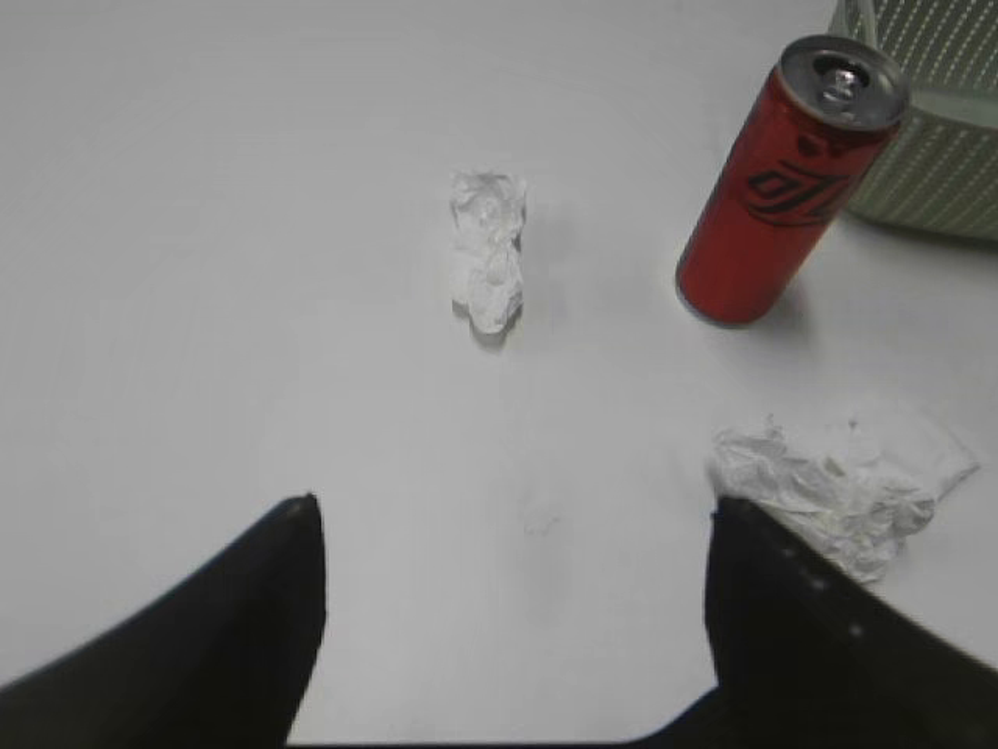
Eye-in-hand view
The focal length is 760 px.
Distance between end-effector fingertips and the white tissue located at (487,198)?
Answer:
My estimate: 12.6 inches.
